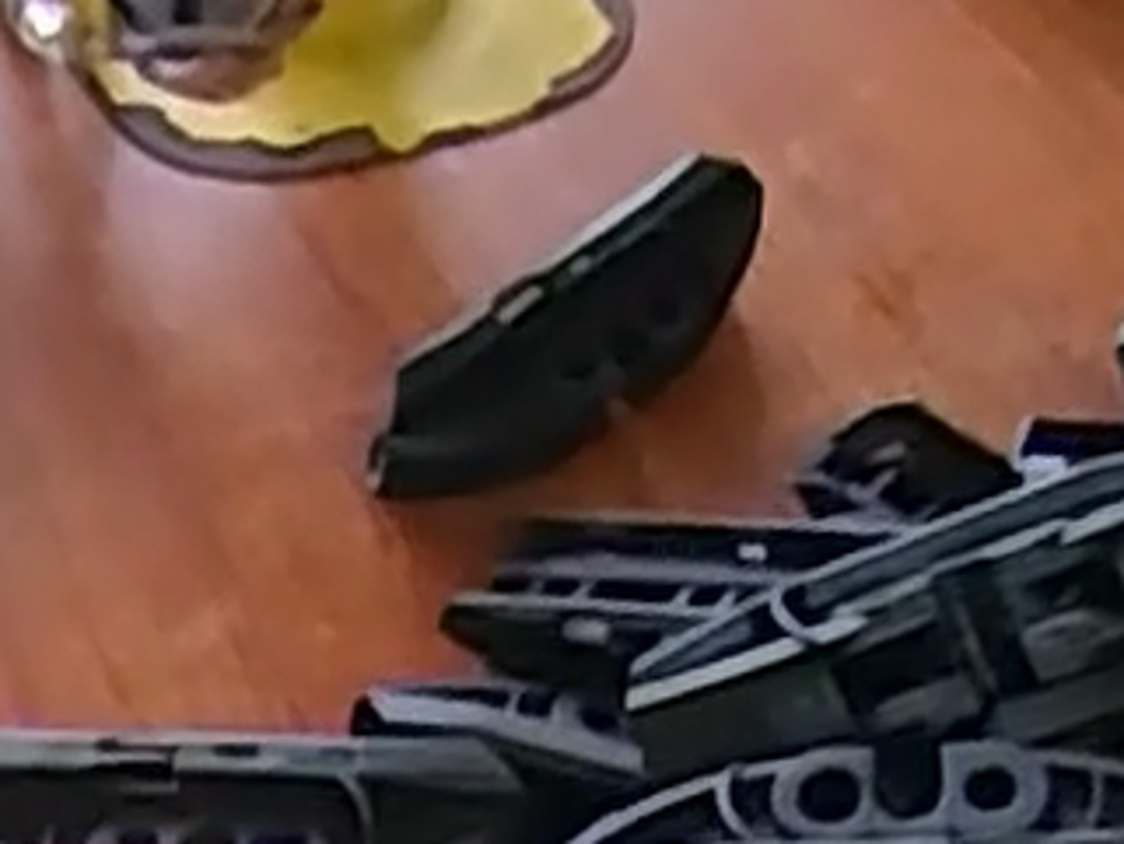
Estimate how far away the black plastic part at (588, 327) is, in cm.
35.0
